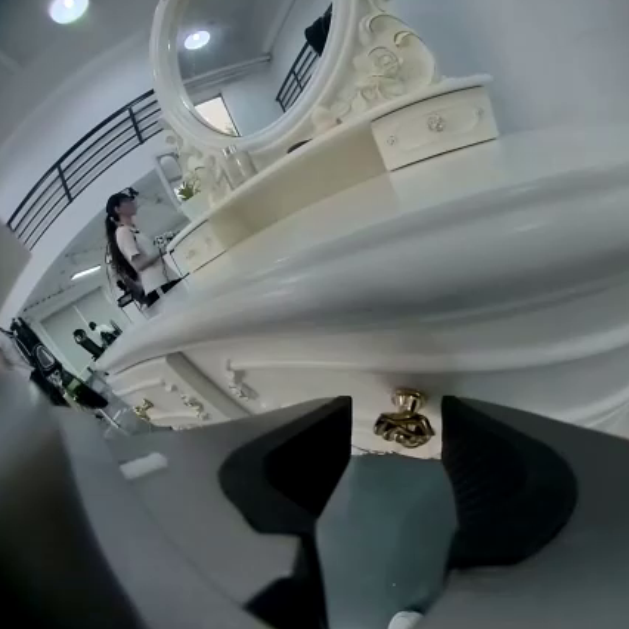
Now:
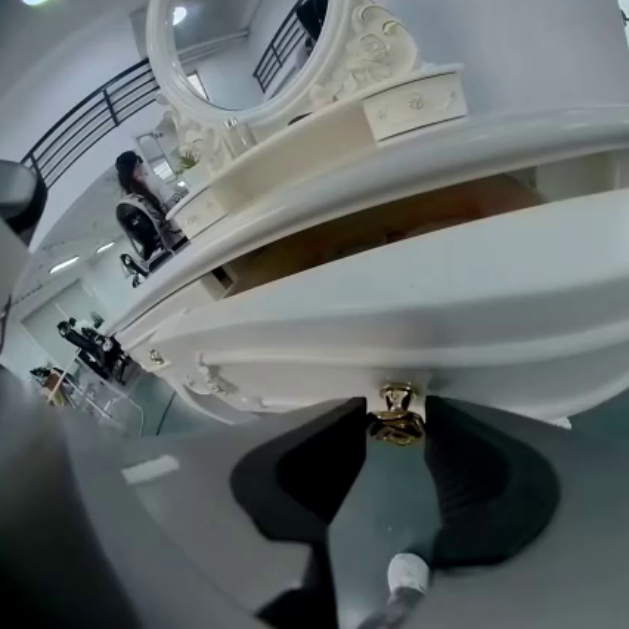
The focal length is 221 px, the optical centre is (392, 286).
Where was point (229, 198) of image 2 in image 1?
[229, 233]
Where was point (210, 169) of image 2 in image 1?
[211, 199]
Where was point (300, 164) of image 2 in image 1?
[303, 197]
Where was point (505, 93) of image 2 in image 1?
[532, 112]
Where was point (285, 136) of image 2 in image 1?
[283, 165]
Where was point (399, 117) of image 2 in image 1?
[415, 142]
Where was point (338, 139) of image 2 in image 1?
[345, 169]
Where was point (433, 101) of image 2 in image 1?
[456, 121]
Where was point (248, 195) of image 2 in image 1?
[249, 229]
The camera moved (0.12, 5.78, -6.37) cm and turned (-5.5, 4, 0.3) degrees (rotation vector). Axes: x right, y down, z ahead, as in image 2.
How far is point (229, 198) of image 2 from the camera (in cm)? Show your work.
Same point in image 1: (229, 233)
Lens distortion: too large to triangulate
Depth ≈ 44.7 cm
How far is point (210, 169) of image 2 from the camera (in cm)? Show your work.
Same point in image 1: (211, 199)
Lens distortion: too large to triangulate
Depth ≈ 41.1 cm
